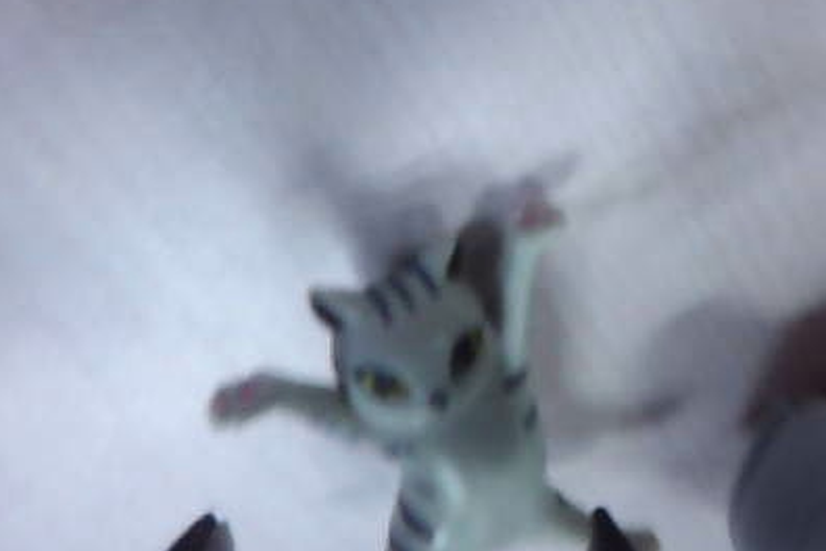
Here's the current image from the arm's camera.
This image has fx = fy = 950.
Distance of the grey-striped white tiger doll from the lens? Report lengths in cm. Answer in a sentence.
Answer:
Seen from the camera, the grey-striped white tiger doll lies at a depth of 10.4 cm.
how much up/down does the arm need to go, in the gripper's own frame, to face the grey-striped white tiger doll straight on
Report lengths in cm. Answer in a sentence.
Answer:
Aligning the fingers with the grey-striped white tiger doll, as seen in the wrist camera, takes a vertical move of 1.0 cm up.
